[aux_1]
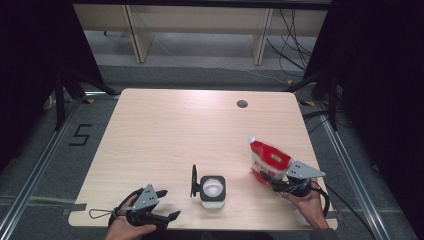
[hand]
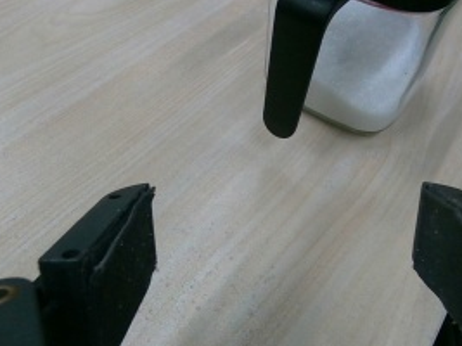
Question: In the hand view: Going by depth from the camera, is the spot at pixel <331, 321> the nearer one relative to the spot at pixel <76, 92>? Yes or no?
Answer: Yes.

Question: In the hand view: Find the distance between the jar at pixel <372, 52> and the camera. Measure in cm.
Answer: 14.8 centimetres.

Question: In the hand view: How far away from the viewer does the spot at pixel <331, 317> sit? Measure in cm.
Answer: 13.3 centimetres.

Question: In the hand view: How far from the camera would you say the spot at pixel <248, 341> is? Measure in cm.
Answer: 12.9 centimetres.

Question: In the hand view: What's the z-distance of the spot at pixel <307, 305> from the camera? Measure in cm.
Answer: 13.6 centimetres.

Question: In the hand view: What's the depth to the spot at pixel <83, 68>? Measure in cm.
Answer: 21.4 centimetres.

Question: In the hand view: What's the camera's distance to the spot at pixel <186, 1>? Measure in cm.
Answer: 25.5 centimetres.

